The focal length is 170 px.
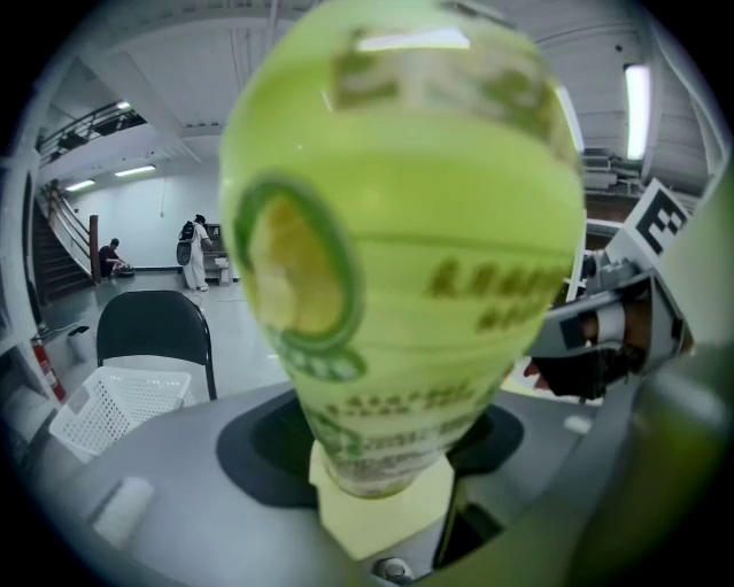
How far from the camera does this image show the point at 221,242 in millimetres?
2908

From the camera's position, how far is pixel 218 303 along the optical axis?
213.5 cm

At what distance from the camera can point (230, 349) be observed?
1272 mm

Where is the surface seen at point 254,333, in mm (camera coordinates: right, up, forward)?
(-1164, -415, 1596)

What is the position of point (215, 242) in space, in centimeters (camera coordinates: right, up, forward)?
(-311.3, 103.3, 284.1)

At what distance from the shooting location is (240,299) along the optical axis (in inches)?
95.72

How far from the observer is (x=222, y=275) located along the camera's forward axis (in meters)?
3.00

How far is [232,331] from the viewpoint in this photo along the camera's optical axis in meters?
1.55

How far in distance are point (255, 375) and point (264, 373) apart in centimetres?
6.9

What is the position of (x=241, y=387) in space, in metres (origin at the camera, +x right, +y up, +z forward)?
(-0.838, -0.627, 0.932)

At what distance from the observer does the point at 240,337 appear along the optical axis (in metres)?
1.49

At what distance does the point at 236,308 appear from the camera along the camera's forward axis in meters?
2.09

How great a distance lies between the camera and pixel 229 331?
60.69 inches
